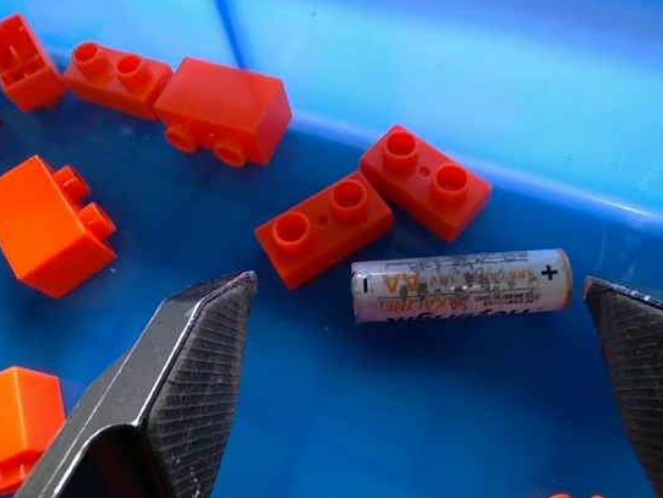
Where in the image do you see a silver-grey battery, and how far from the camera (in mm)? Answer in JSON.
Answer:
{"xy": [459, 286], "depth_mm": 111}

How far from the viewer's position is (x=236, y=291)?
0.089m

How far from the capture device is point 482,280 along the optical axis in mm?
111

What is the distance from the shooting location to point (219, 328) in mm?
79

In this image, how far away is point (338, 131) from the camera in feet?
0.477

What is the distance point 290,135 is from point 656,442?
0.117m

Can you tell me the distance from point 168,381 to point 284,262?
63 mm

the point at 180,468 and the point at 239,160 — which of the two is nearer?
the point at 180,468

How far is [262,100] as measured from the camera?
0.135m

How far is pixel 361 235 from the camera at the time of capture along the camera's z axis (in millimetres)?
125

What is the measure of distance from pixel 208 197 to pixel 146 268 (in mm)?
27

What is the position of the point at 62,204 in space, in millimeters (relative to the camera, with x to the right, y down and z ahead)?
(-70, -11, 126)

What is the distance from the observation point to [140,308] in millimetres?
128

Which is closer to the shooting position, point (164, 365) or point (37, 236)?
point (164, 365)

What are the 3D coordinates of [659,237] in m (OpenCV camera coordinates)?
(0.087, -0.003, 0.125)

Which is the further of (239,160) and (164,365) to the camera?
(239,160)

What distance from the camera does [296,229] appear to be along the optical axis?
126 millimetres
